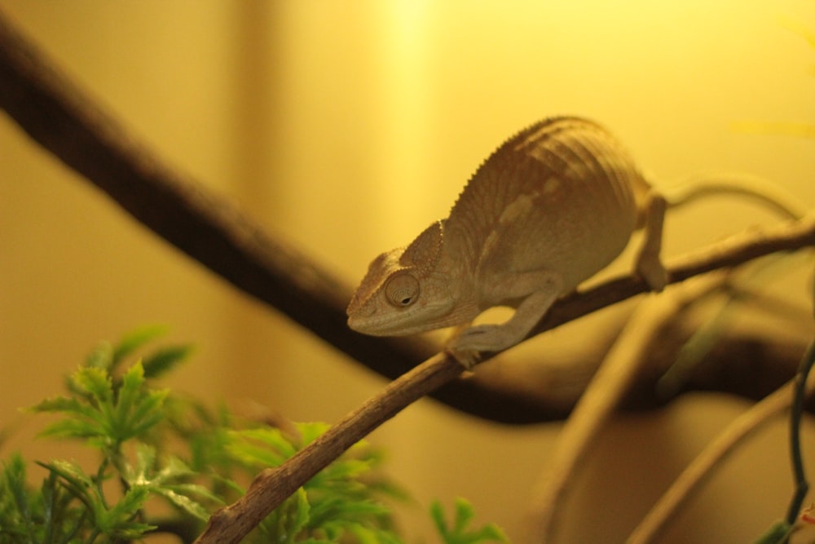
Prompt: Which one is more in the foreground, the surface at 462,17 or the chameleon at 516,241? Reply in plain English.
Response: In the depth comparison of the surface at 462,17 and the chameleon at 516,241, the closer one is the chameleon at 516,241.

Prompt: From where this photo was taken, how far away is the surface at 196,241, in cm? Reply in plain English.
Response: Measured from the camera, the surface at 196,241 is 32.1 cm away.

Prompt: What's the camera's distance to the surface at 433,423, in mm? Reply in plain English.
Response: Measured from the camera, the surface at 433,423 is 377 mm away.

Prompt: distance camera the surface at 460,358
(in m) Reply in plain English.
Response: The surface at 460,358 has a depth from the camera of 0.240 m.

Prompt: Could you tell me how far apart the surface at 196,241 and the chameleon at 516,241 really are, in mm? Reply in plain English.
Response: As the crow flies, the surface at 196,241 to the chameleon at 516,241 is 115 mm.

